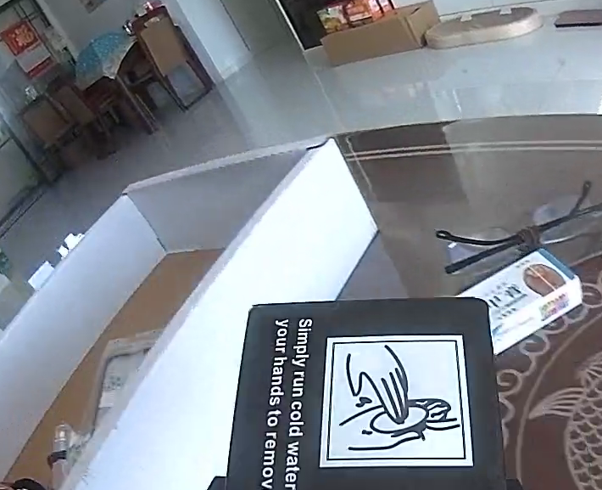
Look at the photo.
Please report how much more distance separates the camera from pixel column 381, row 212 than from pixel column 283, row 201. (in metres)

0.13 m

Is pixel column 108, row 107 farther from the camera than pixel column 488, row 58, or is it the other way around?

Pixel column 108, row 107

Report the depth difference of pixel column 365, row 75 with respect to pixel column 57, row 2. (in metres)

-1.91 m

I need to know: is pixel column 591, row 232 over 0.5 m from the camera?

No

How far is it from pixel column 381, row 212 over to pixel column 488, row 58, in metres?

2.05 m

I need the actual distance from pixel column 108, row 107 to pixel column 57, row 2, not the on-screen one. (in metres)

1.65 m

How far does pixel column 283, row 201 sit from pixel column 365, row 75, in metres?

2.57 m

